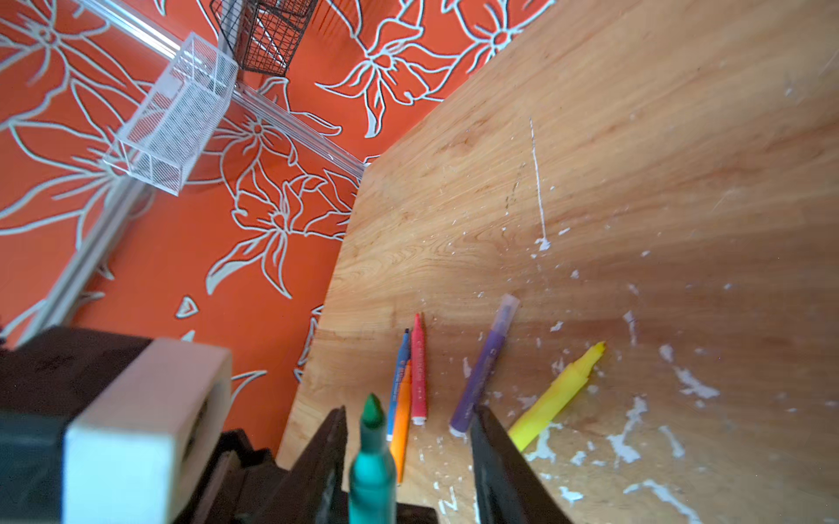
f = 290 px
If a vertical line swept across the image from left to right, which would it hit last: the blue pen located at [403, 355] or the yellow pen located at [572, 379]? Answer in JSON.
Answer: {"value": "the yellow pen"}
If the image is cropped to the columns between its left edge and the blue pen located at [403, 355]'s center, is the yellow pen located at [572, 379]'s center inside the crop? Answer in JSON.
Answer: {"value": "no"}
Suppose a lens blur is added that grows stronger with distance from the camera. Which of the blue pen located at [403, 355] or the yellow pen located at [572, 379] would be more blurred? Answer in JSON.
Answer: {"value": "the blue pen"}
